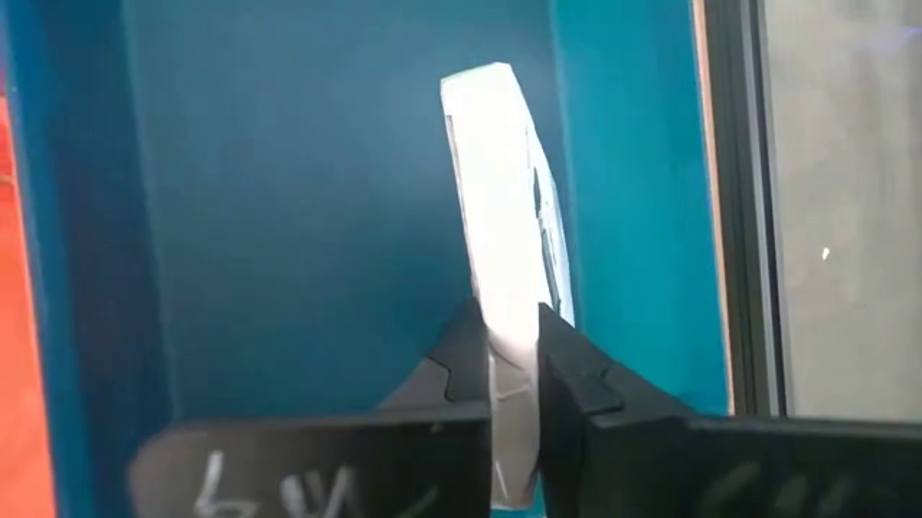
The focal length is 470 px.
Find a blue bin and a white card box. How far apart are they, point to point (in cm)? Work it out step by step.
Blue bin: pixel (288, 187), depth ≈ 17.1 cm
White card box: pixel (496, 202), depth ≈ 8.9 cm
Difference across the image ≈ 7.1 cm
Depth difference = 17.1 − 8.9 = 8.2 cm
Distance = √(difference across the image² + depth difference²) = √(7.1² + 8.2²) = 10.8 cm
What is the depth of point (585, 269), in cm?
21.9
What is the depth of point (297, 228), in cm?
17.2
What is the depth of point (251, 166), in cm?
16.6
